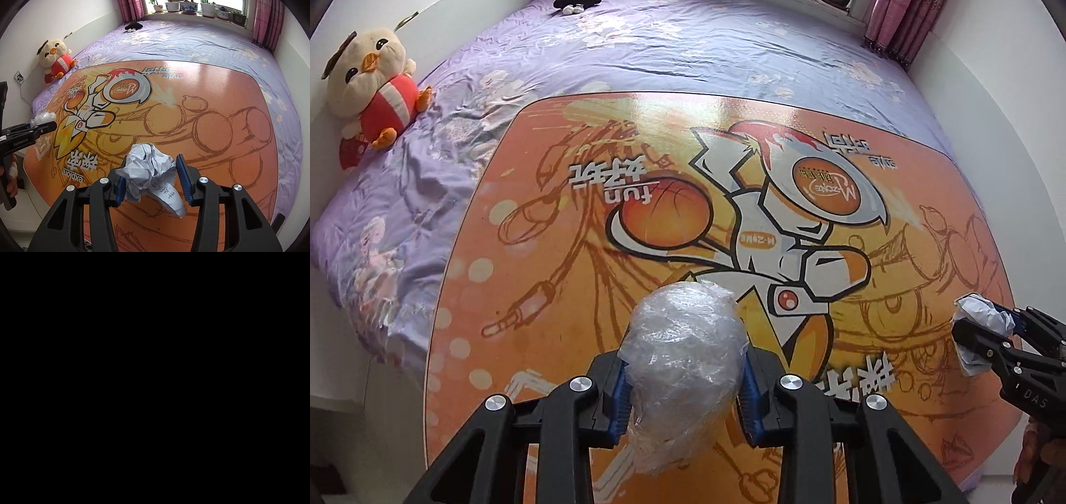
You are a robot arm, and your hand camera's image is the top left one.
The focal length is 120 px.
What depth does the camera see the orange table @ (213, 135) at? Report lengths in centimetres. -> 14.7 centimetres
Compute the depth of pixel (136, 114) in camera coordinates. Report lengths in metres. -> 0.183 metres
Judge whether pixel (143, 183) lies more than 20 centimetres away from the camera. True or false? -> false
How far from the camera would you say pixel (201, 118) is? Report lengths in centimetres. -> 16.2 centimetres
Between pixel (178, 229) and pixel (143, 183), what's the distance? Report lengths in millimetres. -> 84 millimetres
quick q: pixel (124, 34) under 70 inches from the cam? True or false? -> true
